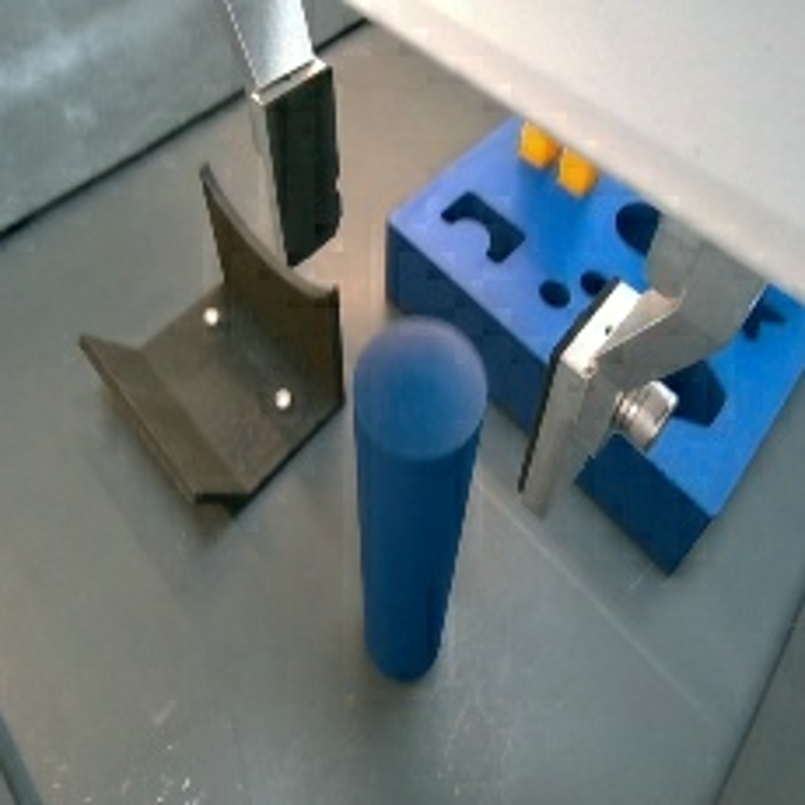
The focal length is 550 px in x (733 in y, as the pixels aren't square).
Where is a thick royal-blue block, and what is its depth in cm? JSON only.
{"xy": [418, 390], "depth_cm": 16.3}
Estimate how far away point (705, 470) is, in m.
0.269
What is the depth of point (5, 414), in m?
0.344
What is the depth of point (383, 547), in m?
0.191
